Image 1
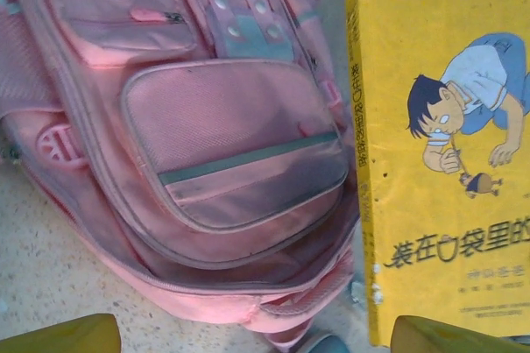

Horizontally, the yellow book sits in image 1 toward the right.
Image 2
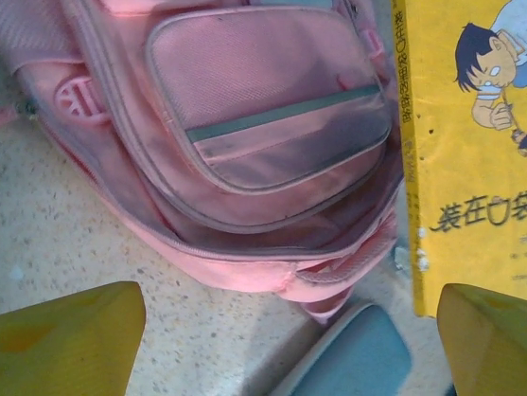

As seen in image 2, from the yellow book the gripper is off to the left.
